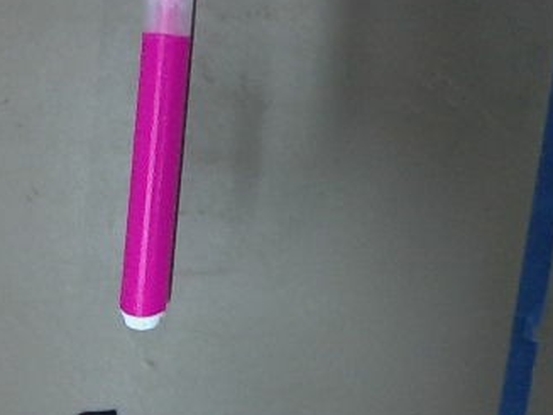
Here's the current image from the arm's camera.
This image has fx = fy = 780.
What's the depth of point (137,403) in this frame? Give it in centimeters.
Its depth is about 28.8 centimeters.
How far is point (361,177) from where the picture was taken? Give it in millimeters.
Approximately 267 millimeters.
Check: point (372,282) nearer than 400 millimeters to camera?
yes
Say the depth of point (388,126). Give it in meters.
Around 0.263 meters.
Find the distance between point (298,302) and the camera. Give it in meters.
I'd say 0.278 meters.
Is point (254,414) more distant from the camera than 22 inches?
no
